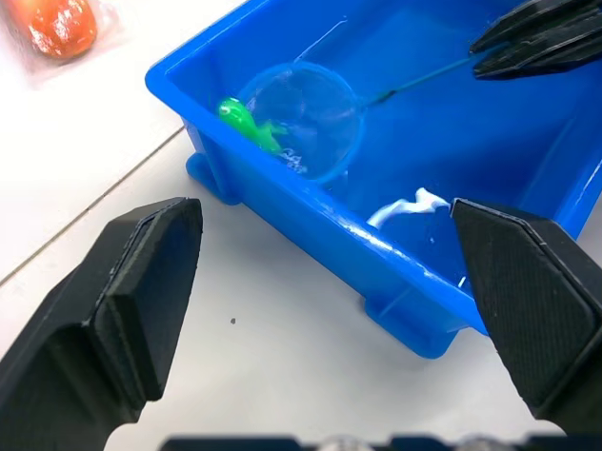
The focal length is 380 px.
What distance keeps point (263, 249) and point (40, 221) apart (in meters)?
0.156

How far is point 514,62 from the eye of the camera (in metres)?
0.175

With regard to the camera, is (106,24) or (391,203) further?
(106,24)

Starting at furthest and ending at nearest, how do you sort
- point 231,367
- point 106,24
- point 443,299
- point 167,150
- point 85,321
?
point 106,24 > point 167,150 > point 231,367 > point 443,299 > point 85,321

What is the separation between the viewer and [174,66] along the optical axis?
0.637ft

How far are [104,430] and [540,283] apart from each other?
7.9 centimetres

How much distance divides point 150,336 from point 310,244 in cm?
15.5

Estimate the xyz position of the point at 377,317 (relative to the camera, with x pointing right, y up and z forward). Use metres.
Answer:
(0.042, -0.051, 0.206)

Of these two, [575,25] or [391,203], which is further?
[391,203]

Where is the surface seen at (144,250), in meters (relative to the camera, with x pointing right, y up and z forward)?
(-0.027, -0.004, 0.064)

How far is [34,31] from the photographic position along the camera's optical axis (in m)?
0.319

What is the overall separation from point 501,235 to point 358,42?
26.0 cm

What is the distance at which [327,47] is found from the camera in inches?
11.23

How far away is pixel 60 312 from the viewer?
55 mm

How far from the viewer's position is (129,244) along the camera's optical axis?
0.065m

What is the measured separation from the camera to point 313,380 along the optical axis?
0.195 m

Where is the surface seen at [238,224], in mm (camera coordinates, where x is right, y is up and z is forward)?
(-41, 1, 240)

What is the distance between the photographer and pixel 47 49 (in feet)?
1.059

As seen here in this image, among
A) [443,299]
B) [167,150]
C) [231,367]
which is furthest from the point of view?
[167,150]

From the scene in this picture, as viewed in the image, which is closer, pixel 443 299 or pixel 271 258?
pixel 443 299

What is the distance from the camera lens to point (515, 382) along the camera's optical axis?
0.071 m

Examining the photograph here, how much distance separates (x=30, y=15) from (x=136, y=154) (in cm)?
18.0

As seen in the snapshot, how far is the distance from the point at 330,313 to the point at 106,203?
0.552ft
